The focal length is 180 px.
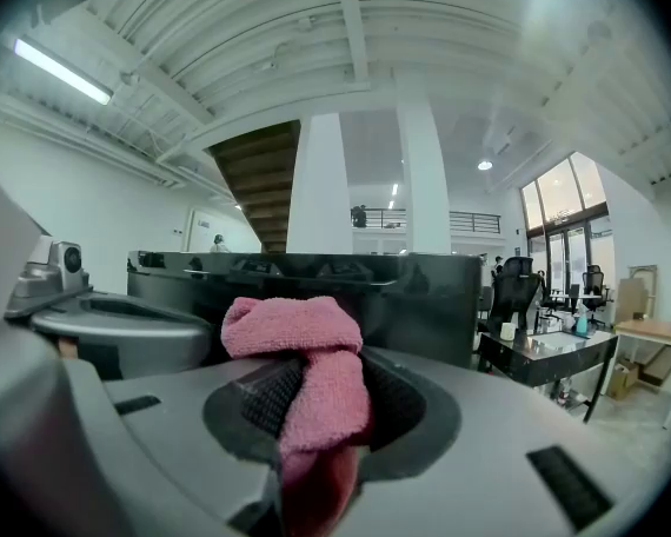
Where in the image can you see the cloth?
[333,397]

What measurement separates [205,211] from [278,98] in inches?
122.00

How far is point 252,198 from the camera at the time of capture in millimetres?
2500

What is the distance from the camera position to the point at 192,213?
9.526 feet

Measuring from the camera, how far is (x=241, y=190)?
239.2 cm

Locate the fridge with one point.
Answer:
[344,280]

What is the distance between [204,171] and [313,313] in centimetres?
343.9

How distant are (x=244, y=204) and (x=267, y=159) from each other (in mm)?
862

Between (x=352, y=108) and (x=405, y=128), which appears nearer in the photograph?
(x=405, y=128)

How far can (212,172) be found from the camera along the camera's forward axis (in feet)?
7.74

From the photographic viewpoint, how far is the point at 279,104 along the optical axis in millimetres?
1191

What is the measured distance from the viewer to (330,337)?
0.09 metres

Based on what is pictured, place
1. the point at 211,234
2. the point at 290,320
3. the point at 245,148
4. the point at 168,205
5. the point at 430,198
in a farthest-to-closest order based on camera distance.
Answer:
the point at 211,234, the point at 168,205, the point at 245,148, the point at 430,198, the point at 290,320

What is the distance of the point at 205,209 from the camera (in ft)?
10.55

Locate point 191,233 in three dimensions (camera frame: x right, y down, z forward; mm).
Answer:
(-2909, -677, 2953)

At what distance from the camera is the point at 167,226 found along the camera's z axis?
2.44 meters

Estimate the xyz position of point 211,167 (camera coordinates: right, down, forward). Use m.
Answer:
(-1.893, -1.525, 2.138)

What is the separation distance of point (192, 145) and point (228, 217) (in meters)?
2.54

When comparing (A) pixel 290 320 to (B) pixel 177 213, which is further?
(B) pixel 177 213
